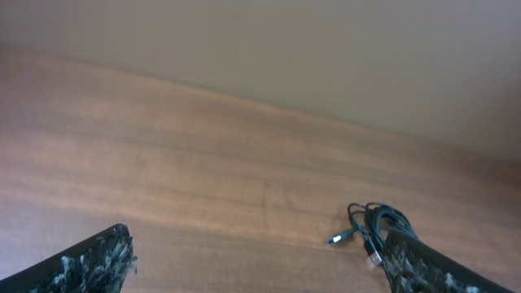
**How far should the end effector advance along its axis to be level with the small plug seen at column 346, row 234?
1: 11.3 cm
2: 26.6 cm
3: 40.8 cm
4: 17.3 cm**
4

